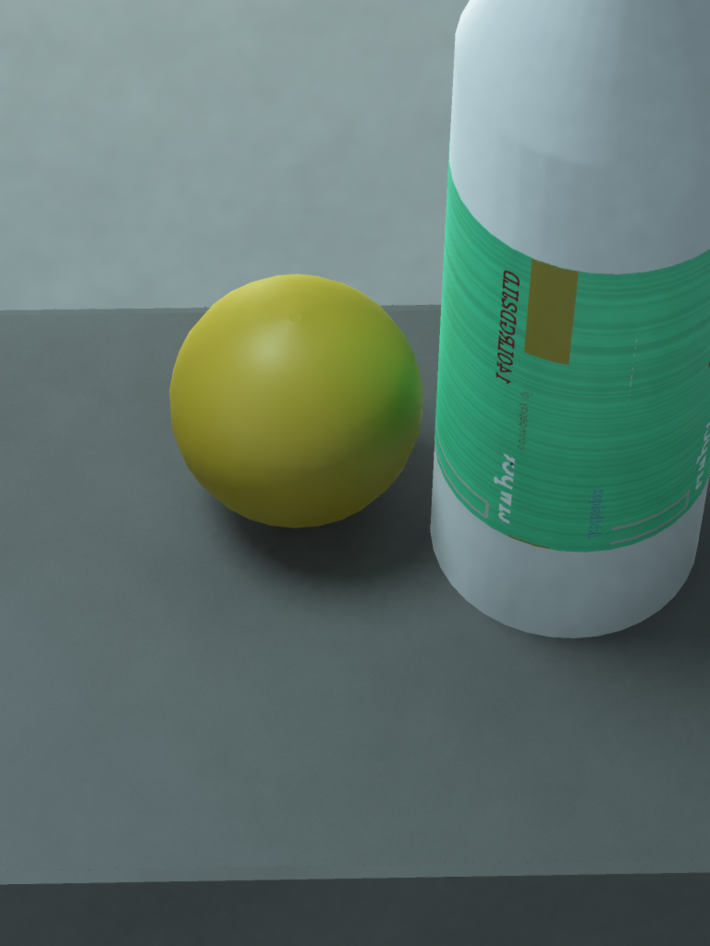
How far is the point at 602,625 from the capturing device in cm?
81.4

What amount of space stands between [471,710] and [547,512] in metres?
0.06

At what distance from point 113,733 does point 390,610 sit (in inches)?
3.36

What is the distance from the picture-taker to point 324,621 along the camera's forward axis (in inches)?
32.25

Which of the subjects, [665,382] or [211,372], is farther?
[211,372]

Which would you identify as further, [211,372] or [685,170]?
[211,372]

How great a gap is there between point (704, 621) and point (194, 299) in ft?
2.99

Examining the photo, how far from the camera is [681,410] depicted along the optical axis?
0.75 meters

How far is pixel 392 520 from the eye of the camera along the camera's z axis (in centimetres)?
84.1

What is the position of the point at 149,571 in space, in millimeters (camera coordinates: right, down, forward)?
(-58, 28, 829)

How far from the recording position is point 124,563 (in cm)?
83.1

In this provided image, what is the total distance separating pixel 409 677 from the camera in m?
0.81

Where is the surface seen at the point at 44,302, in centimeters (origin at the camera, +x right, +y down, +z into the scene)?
(-17.6, -9.7, 168.1)

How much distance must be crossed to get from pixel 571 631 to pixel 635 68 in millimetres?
205

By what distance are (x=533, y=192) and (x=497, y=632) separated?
0.17 m

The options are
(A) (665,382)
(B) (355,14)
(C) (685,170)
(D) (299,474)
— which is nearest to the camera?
(C) (685,170)

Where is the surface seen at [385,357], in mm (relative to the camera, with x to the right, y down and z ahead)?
(8, -31, 800)

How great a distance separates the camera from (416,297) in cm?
173.4

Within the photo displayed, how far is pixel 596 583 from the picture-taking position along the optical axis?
0.80 metres

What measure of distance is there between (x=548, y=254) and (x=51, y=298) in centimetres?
100.7

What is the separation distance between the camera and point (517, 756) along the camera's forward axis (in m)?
0.79

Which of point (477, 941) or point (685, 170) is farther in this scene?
point (477, 941)

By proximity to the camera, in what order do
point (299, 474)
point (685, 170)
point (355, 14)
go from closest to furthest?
1. point (685, 170)
2. point (299, 474)
3. point (355, 14)
